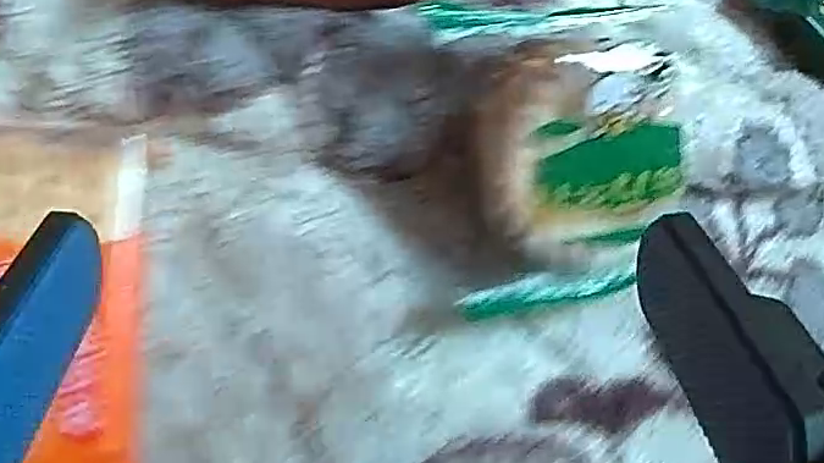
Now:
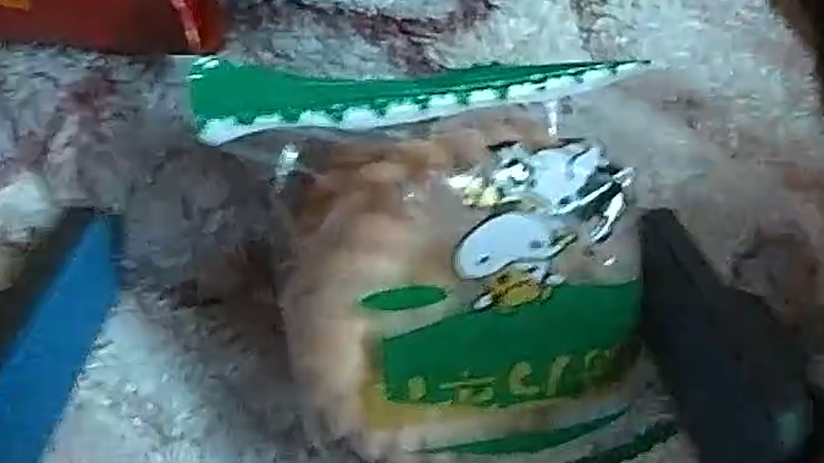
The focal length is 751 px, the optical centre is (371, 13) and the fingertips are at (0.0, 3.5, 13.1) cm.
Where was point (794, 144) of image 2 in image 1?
[764, 75]
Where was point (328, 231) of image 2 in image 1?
[511, 89]
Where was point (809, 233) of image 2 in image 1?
[782, 132]
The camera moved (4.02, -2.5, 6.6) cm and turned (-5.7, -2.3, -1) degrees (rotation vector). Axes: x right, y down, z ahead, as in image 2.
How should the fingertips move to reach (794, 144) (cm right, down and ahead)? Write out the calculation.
Match in image 1: (764, 75)
Lens distortion: large, but it mostly cancels out here
Without the rotation = (764, 75) rotated by (5.7, 2.3, 1) degrees = (801, 8)
Parallax in y = 8 - 144 = -136 px
Pixels from centre = 8 - 13 = -5 px
Depth = (focal length · move down - pixels from centre · move ahead) / parallax = (751 · (-2.5) - (-5) · 6.6) / (-136) = (-1877.5 - (-33)) / (-136) = -1844.5 / (-136) = 13.6 cm
Right of the camera ≈ 8.7 cm
Down from the camera ≈ 2.7 cm
From the fingertips = (right, down, depth) - fingertips = (8.7, 2.7, 13.6) - (0.0, 3.5, 13.1) = (8.7, -0.8, 0.5) cm
Between the fingers? no
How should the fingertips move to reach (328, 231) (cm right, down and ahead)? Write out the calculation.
Match in image 1: (511, 89)
Lens distortion: small
Without the rotation = (511, 89) rotated by (5.7, 2.3, 1) degrees = (541, 17)
Parallax in y = 17 - 231 = -214 px
Pixels from centre = 17 - 13 = 4 px
Depth = (focal length · move down - pixels from centre · move ahead) / parallax = (751 · (-2.5) - 4 · 6.6) / (-214) = (-1877.5 - 26.4) / (-214) = -1903.9 / (-214) = 8.9 cm
Right of the camera = (x - centre x) · depth / focal length = (328 - 371) · 8.9 / 751 = -0.5 cm
Down from the camera = (y - centre y) · depth / focal length = (231 - 13) · 8.9 / 751 = 2.6 cm
From the fingertips = (right, down, depth) - fingertips = (-0.5, 2.6, 8.9) - (0.0, 3.5, 13.1) = (-0.5, -0.9, -4.2) cm
Between the fingers? no
